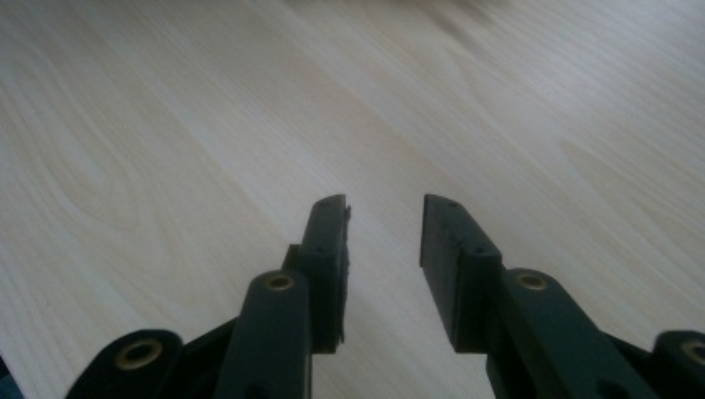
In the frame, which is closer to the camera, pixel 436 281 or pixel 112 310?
pixel 436 281

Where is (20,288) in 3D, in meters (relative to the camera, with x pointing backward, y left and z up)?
(-0.143, 0.132, -0.036)

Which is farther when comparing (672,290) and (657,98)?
(657,98)

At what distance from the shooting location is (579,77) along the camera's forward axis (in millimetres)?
211

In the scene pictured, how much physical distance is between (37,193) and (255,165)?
3.79 inches

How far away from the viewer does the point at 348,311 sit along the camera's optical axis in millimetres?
149

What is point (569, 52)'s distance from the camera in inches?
8.61

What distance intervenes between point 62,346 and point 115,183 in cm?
6.9

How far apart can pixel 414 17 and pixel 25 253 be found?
0.760 feet

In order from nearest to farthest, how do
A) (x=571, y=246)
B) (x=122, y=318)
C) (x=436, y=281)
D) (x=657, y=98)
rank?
(x=436, y=281)
(x=122, y=318)
(x=571, y=246)
(x=657, y=98)

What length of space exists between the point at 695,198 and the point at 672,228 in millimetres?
25

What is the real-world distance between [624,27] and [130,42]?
0.30 metres

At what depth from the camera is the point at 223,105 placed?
18.6cm

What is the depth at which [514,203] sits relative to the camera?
174mm

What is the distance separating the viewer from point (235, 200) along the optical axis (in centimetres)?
16.4

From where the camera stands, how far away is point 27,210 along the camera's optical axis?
157 millimetres

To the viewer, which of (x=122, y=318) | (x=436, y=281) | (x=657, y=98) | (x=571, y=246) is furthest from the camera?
(x=657, y=98)

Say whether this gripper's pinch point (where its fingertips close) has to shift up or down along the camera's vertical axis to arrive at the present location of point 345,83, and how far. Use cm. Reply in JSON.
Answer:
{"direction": "up", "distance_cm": 6.9}

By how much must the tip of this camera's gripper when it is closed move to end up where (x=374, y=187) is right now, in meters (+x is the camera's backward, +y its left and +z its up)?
(-0.058, -0.002, 0.012)

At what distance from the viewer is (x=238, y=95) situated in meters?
0.19

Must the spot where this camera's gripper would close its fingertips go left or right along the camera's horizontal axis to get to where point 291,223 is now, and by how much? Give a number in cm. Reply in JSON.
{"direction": "left", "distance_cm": 3.5}

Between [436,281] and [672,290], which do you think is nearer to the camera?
[436,281]

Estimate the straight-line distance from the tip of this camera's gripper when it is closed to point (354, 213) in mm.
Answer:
52

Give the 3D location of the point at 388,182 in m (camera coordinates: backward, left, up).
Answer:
(-0.172, -0.017, 0.008)

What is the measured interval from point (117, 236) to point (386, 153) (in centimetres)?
12.6

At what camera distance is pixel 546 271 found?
162 mm

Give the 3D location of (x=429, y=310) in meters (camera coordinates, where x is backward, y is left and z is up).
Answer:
(-0.151, -0.033, -0.047)
